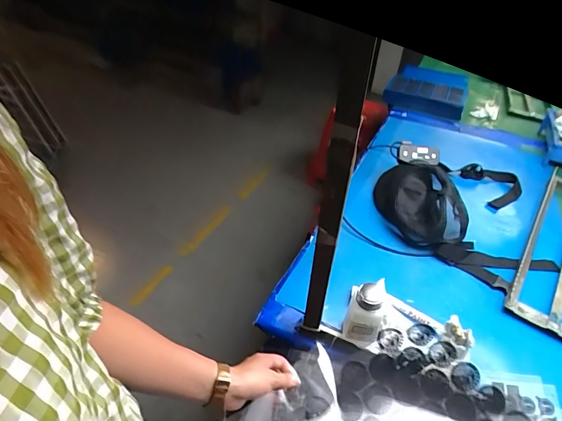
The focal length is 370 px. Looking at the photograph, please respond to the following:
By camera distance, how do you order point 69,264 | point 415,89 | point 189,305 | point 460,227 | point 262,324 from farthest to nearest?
1. point 189,305
2. point 415,89
3. point 460,227
4. point 262,324
5. point 69,264

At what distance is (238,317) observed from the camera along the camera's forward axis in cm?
190.0

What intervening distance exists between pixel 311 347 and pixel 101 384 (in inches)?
15.69

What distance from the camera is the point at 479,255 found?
80.6 centimetres

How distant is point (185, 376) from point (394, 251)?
0.54m

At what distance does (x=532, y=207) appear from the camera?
101.0cm

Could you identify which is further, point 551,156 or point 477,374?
point 551,156

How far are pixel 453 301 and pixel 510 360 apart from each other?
139 millimetres

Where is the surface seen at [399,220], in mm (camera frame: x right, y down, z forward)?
(275, 23, 851)

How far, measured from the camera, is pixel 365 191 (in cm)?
105.8

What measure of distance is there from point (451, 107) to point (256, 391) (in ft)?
4.49

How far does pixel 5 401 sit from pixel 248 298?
1.73m

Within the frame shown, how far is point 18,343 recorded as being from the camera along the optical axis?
18.7 cm

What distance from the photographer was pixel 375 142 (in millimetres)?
1221

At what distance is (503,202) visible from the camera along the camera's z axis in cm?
104.0

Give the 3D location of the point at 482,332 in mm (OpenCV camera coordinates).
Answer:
(393, 238, 710)

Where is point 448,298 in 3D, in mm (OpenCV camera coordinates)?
(342, 178, 743)

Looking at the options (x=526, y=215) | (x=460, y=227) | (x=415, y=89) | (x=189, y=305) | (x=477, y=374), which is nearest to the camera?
(x=477, y=374)

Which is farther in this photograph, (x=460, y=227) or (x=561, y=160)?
(x=561, y=160)

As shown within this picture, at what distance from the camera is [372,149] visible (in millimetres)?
1179

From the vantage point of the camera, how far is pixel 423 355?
1.905ft

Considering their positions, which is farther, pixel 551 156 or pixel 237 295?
pixel 237 295

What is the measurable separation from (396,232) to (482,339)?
0.28 meters
